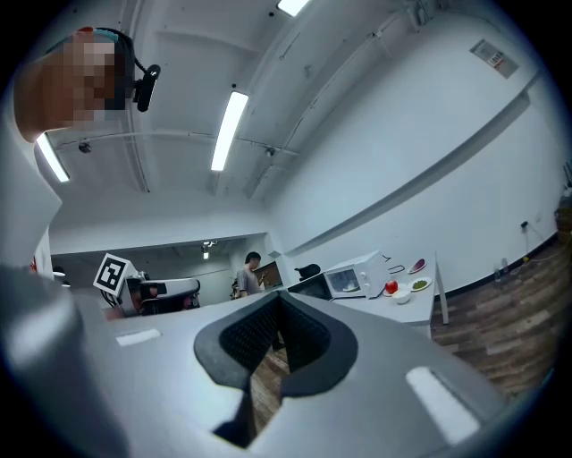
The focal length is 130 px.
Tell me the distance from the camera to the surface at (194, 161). 2145mm
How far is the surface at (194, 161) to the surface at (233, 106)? 1537mm
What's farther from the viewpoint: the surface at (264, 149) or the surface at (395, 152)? the surface at (264, 149)
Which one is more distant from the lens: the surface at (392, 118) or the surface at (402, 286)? the surface at (392, 118)
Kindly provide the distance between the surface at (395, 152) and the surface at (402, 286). 1450mm
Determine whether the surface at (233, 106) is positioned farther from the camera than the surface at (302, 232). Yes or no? no
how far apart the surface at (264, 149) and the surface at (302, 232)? 1765mm
